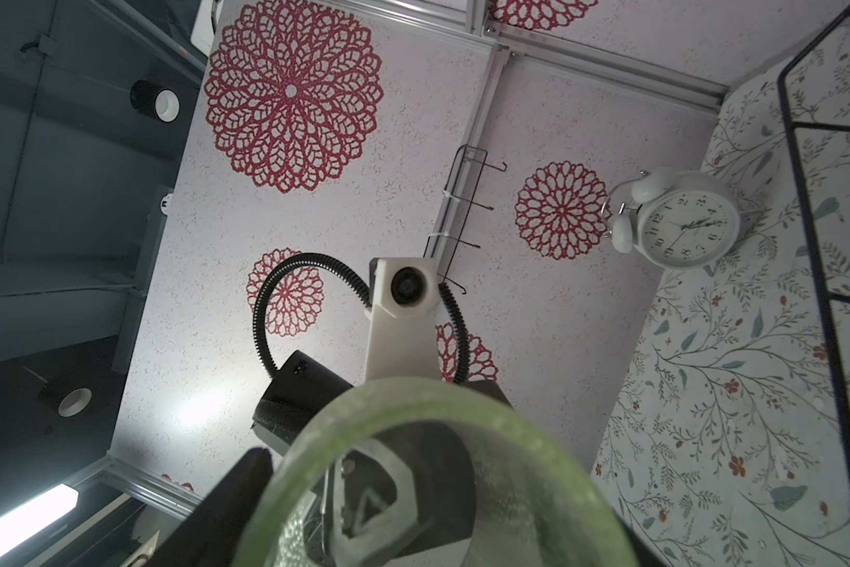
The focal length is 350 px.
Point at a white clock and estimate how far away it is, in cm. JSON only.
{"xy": [680, 224], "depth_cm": 43.9}
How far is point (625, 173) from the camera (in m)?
0.636
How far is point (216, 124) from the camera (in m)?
0.736
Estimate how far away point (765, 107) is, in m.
0.459
